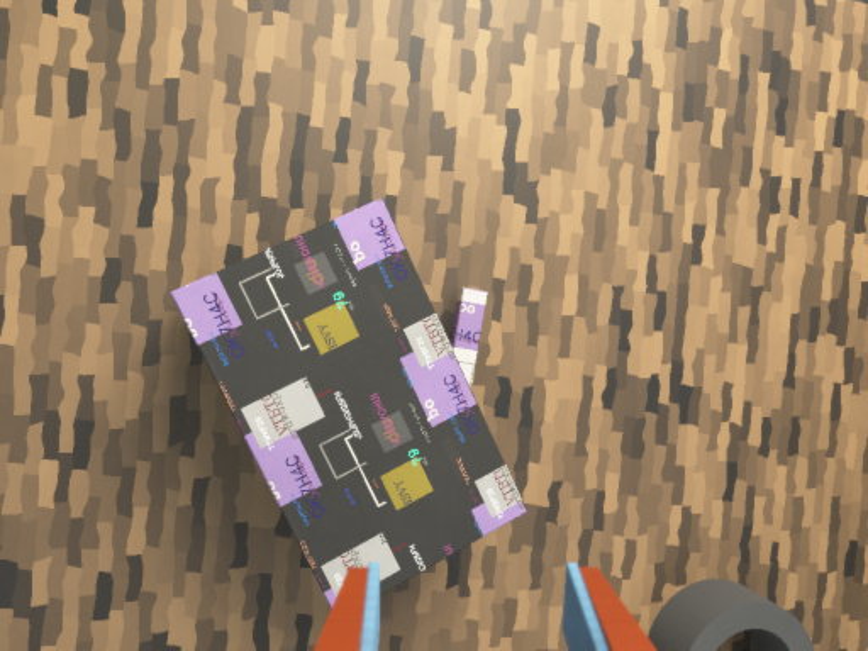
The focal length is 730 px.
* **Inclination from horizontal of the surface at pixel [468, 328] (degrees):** 0°
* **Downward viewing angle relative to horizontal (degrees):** 76°
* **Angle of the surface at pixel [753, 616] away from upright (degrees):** 90°
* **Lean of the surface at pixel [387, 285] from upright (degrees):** 90°
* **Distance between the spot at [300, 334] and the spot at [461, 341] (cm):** 14.0 centimeters
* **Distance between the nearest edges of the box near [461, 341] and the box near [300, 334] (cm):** 0.4 centimeters
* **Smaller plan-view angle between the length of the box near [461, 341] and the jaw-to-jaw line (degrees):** 81°
